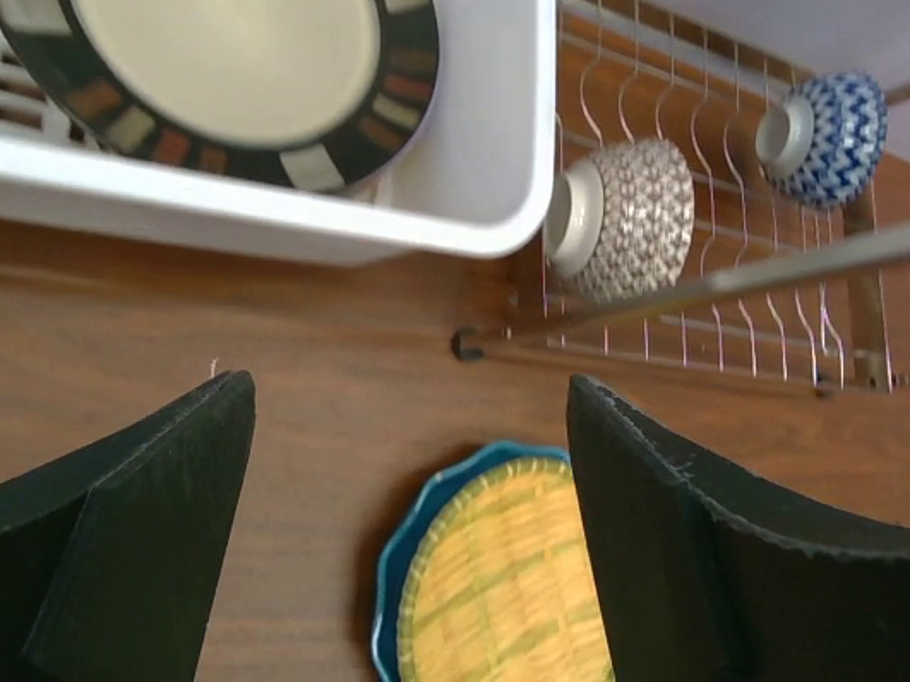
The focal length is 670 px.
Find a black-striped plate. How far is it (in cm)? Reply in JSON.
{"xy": [227, 14], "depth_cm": 34.4}
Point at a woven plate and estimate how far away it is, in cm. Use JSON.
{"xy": [497, 595], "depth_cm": 40.6}
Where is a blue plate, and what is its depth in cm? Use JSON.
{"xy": [441, 489], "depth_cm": 40.6}
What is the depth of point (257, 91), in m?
0.341
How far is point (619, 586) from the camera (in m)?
0.106
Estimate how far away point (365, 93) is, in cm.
37.0
